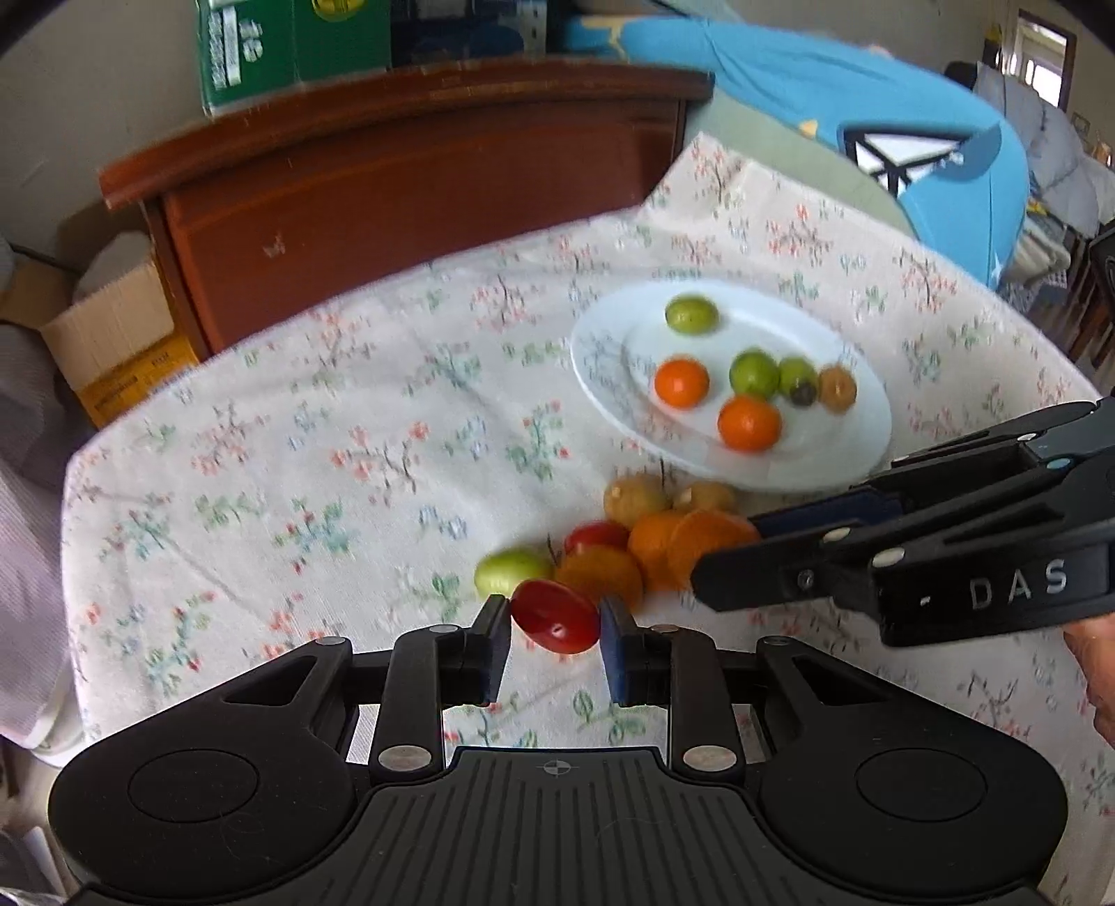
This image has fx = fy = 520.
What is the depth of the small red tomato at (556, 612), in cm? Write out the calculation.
Real size ≈ 1.9 cm
Endpoints: (542, 646), (568, 588)
Size in the image = √((568 − 542)² + (646 − 588)²) = 64 px
Distance = focal length × real size / size in the image = 520 × 1.9 / 64 = 15.4 cm
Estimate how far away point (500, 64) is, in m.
0.26
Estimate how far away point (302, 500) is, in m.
0.24
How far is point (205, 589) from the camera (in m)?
0.20
